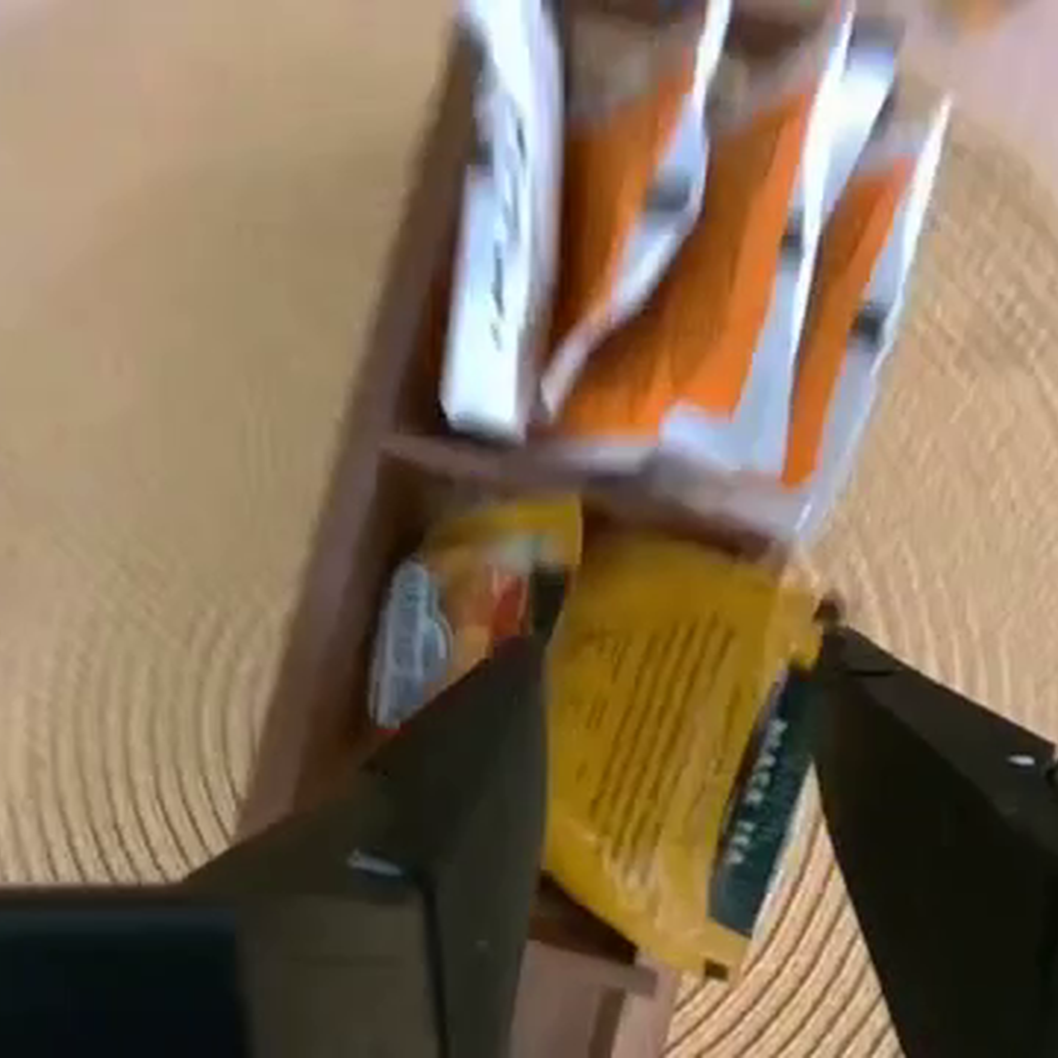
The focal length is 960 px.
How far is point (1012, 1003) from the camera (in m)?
0.064
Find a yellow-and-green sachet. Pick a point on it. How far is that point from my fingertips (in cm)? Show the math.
Where the fingertips would meet: pixel (700, 687), depth ≈ 10.9 cm
Yellow-and-green sachet: pixel (686, 750), depth ≈ 15.0 cm
Ahead = object depth − fingertip depth = 15.0 − 10.9 = 4.1 cm
Right of the fingertips ≈ 0.2 cm
Down from the fingertips ≈ 1.7 cm
Total distance = √(ahead² + right² + down²) = √(4.1² + 0.2² + 1.7²) = 4.4 cm
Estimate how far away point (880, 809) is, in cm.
8.5
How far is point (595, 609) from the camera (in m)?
0.159
